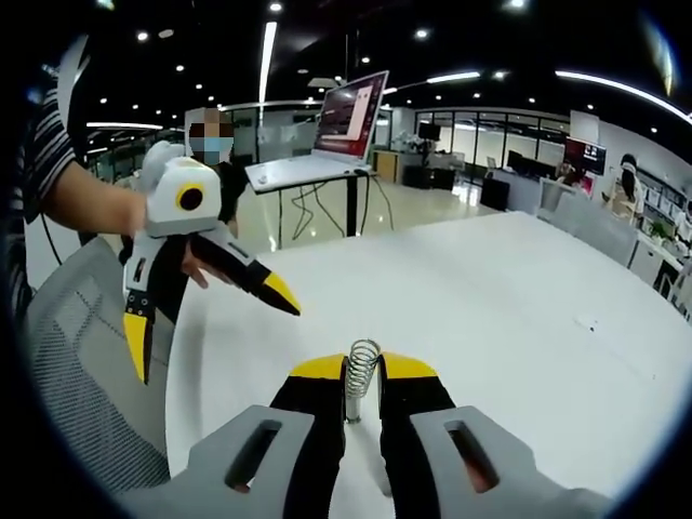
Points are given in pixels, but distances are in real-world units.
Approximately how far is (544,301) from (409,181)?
4529 millimetres

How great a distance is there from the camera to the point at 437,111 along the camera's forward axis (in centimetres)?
458.7

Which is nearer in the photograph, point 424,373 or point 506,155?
point 424,373

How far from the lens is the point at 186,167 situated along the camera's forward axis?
14.4 cm

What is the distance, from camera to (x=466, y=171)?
14.882 feet

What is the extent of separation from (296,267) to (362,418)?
0.961 feet

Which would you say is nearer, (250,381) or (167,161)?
(167,161)

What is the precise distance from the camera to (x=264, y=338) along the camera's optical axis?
25.6 cm

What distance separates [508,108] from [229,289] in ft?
18.40

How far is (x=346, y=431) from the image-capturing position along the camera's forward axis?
15.9cm

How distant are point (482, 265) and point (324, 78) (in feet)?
16.44

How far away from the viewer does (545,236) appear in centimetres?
57.7

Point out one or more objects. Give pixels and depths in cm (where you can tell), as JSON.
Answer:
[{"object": "spring", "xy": [366, 354]}, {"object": "laptop", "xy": [353, 112], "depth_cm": 49.5}]

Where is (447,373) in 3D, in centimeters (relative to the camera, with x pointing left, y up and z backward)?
(-10.1, -12.5, -21.1)

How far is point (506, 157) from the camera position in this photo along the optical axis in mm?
3604

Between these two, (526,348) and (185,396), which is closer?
(185,396)

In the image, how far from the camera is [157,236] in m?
0.15

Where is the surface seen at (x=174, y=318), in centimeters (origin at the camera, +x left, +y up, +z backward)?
(27.5, -9.2, -26.5)
